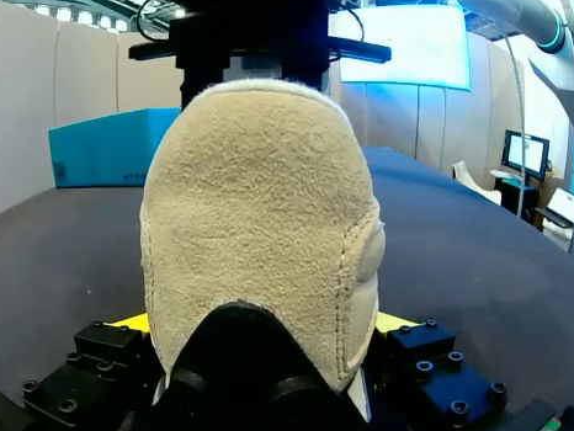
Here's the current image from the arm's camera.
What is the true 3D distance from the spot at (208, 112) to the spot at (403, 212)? Approximately 31.8 cm
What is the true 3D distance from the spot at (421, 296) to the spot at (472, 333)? Approximately 5.0 cm
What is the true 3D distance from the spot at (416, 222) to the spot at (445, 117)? Approximately 213.2 cm
